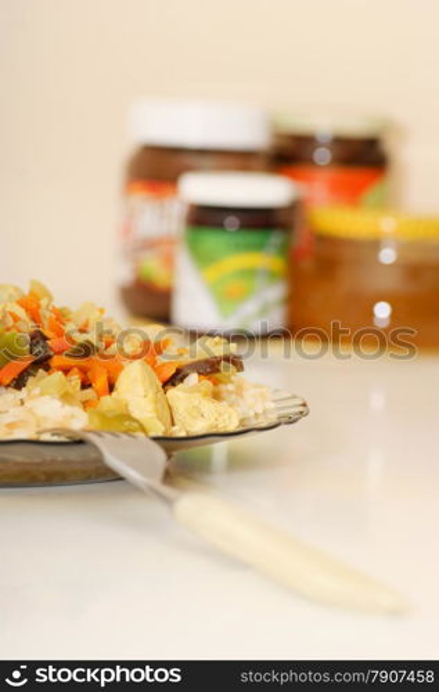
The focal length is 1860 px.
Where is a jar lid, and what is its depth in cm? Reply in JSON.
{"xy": [200, 125], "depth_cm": 103.4}
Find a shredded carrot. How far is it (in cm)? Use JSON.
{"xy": [69, 363], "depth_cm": 71.2}
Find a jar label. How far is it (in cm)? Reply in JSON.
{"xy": [231, 278], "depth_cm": 98.2}
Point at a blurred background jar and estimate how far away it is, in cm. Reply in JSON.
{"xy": [158, 177], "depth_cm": 104.4}
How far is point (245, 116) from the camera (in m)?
1.040
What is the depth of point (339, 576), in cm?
60.2
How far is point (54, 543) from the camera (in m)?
0.658
